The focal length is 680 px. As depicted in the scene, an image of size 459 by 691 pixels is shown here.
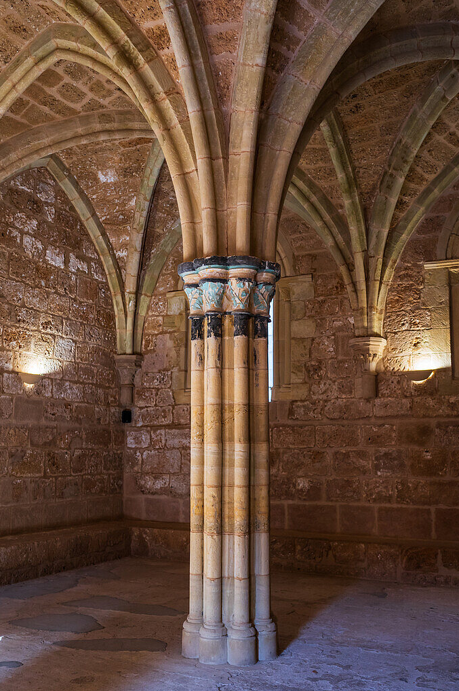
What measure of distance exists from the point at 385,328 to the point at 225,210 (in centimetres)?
371

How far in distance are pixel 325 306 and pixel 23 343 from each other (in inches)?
137

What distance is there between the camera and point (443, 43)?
211 inches

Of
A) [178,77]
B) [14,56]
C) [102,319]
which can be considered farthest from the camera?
[102,319]

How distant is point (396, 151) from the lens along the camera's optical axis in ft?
22.3

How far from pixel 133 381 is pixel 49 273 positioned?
1994 millimetres

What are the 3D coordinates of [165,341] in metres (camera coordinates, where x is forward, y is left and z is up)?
(9.06, 0.84, 0.05)

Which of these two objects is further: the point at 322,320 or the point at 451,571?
the point at 322,320

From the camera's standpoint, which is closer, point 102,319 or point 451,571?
point 451,571

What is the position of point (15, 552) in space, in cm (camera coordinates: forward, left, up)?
(665, 207, -200)

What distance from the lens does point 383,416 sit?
763 centimetres

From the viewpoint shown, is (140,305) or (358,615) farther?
(140,305)

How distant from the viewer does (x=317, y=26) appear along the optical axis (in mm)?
4501

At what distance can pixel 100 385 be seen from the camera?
28.4ft

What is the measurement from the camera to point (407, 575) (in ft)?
22.2

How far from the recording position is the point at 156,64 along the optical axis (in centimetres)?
464

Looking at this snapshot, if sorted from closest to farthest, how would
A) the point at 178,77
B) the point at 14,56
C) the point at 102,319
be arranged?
the point at 178,77, the point at 14,56, the point at 102,319

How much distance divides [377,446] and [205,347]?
3.68 m

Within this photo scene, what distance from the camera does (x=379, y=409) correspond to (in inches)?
302

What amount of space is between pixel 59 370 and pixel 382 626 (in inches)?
180

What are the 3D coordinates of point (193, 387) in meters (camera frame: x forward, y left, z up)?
(4.63, 0.24, -0.28)

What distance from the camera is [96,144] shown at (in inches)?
289

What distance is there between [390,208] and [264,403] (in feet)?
11.9
